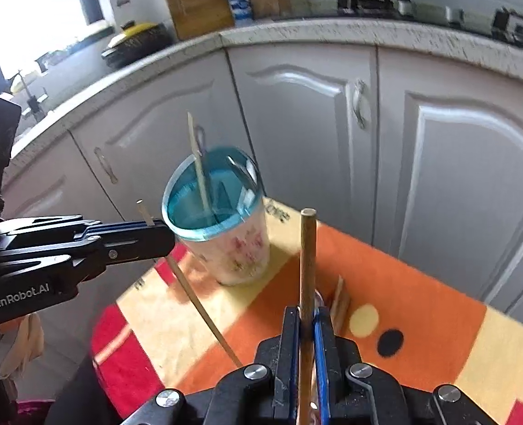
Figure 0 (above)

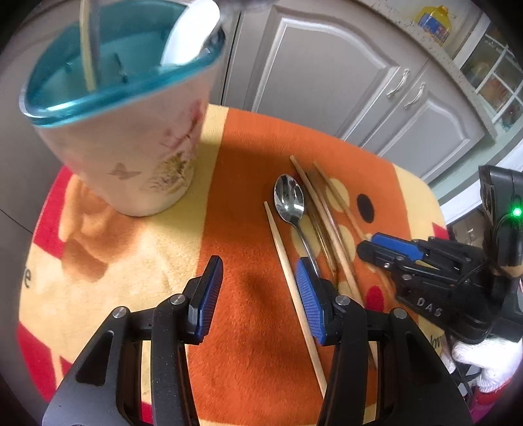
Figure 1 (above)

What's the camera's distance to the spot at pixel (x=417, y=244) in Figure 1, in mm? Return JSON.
{"estimate_mm": 147}
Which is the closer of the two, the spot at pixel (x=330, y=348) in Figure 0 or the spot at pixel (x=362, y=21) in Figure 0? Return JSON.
{"estimate": "spot at pixel (x=330, y=348) in Figure 0"}
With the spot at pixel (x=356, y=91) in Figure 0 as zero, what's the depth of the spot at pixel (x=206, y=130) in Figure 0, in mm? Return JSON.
{"estimate_mm": 292}
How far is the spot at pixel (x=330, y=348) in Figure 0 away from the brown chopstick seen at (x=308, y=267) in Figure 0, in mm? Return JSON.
{"estimate_mm": 30}
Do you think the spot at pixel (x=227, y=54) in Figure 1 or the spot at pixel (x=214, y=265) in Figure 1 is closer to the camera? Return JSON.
{"estimate": "spot at pixel (x=214, y=265) in Figure 1"}
